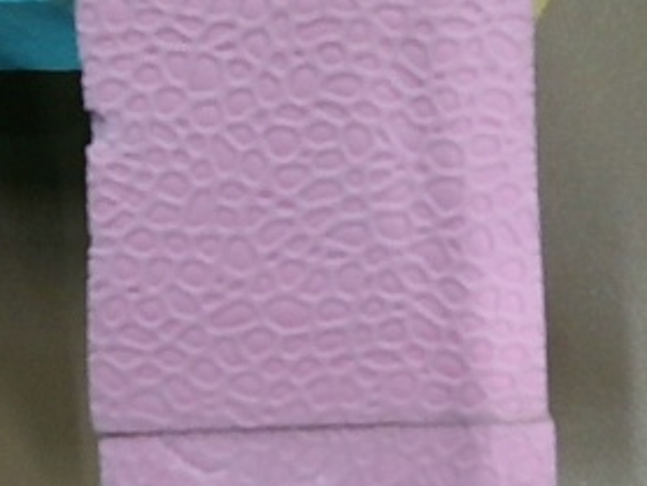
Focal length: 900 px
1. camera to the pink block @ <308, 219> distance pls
Looks like 0.118 meters.
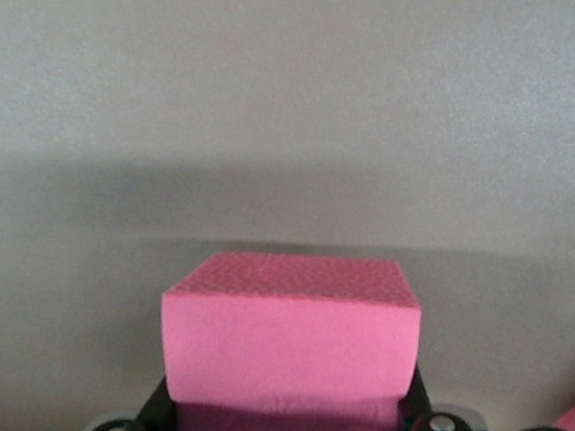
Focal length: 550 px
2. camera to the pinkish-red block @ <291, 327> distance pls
Looks like 0.130 meters.
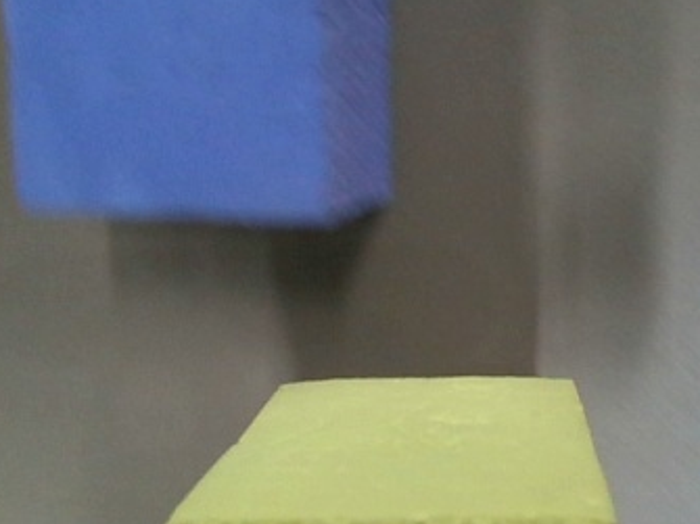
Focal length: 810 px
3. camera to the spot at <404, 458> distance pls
Looks like 0.122 meters.
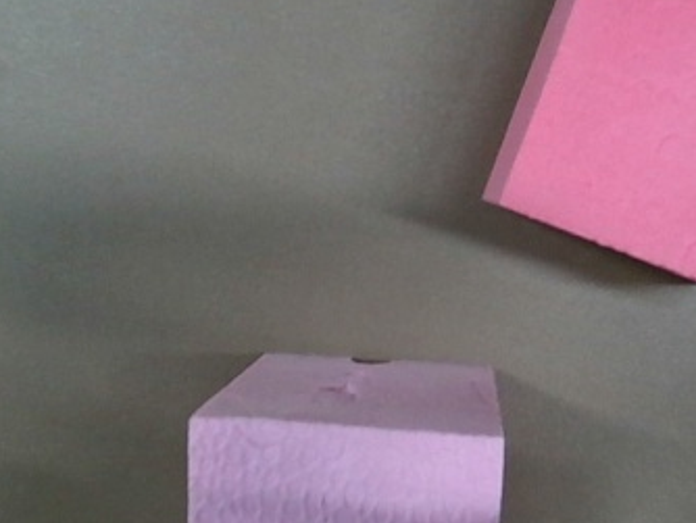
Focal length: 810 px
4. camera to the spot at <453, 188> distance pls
Looks like 0.204 meters.
